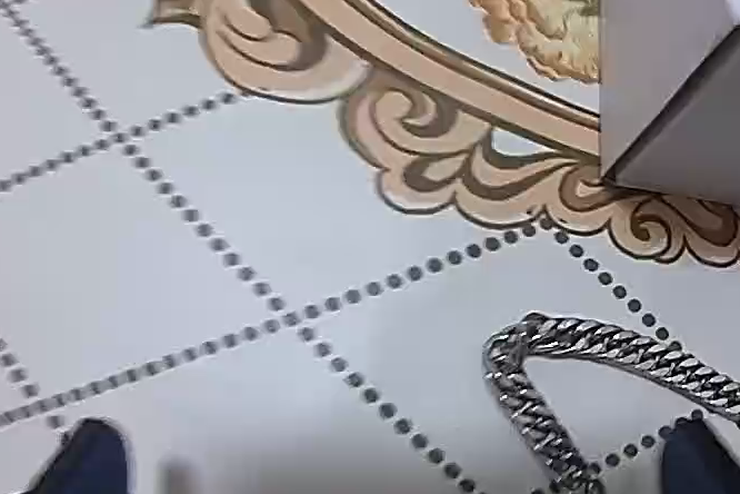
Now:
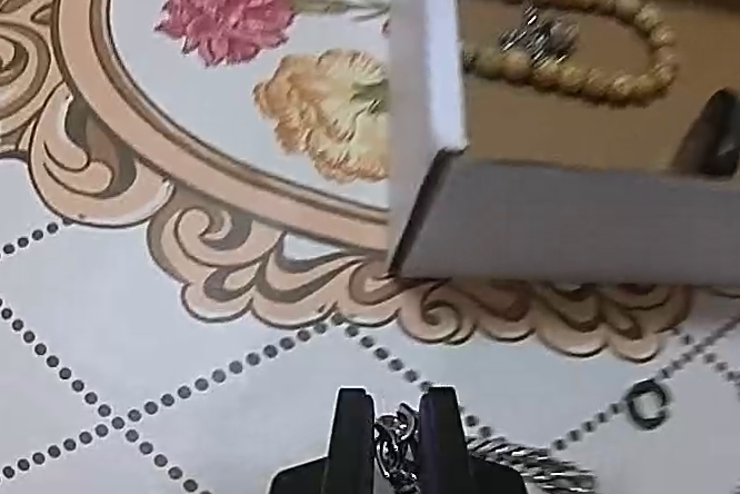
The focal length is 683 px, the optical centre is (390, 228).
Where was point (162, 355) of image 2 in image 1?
[348, 245]
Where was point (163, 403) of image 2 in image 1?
[348, 299]
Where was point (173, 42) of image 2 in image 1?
out of view
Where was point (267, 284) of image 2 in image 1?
[473, 177]
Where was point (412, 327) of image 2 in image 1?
[623, 240]
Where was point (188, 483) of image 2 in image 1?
[368, 392]
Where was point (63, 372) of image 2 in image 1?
[230, 257]
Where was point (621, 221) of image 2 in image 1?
out of view
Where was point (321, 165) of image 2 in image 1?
[533, 59]
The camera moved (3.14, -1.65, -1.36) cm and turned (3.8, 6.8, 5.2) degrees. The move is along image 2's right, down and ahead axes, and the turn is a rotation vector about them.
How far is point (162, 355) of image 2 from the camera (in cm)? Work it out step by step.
Match in image 1: (348, 245)
Lens distortion: too large to triangulate
Estimated depth ≈ 16.3 cm
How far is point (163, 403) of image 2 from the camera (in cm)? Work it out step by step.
Match in image 1: (348, 299)
Lens distortion: too large to triangulate
Estimated depth ≈ 15.9 cm
